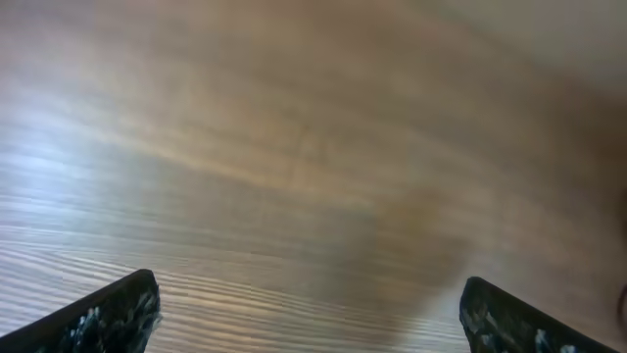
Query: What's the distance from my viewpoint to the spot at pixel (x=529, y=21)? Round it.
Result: ~56 centimeters
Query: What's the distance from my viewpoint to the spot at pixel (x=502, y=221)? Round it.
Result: ~53 centimeters
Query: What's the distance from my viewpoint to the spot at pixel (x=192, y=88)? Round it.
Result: ~39 centimeters
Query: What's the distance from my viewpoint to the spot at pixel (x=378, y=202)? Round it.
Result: ~45 centimeters
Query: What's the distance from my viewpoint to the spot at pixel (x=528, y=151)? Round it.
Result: ~59 centimeters
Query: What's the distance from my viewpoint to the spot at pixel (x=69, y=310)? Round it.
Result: ~7 centimeters
